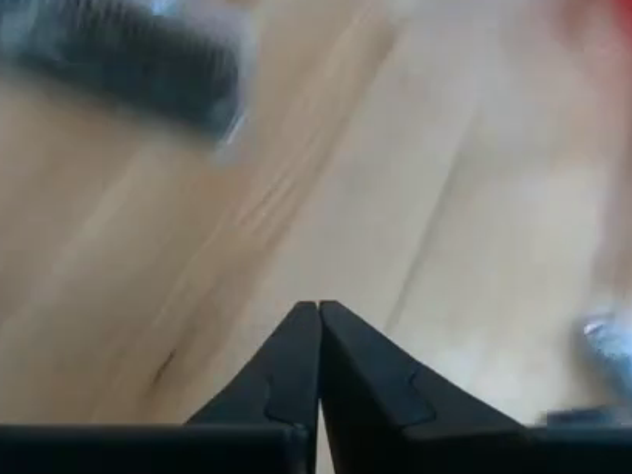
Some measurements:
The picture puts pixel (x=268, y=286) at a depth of 12.9 cm.
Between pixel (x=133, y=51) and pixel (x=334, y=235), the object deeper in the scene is pixel (x=334, y=235).
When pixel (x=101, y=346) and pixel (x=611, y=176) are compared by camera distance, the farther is pixel (x=611, y=176).
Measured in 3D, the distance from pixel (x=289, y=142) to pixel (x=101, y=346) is 7.2 cm.
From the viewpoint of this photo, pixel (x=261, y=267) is 12.9 cm away.
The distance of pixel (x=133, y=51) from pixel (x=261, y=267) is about 6.1 cm.
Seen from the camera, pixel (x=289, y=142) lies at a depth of 13.9 cm.
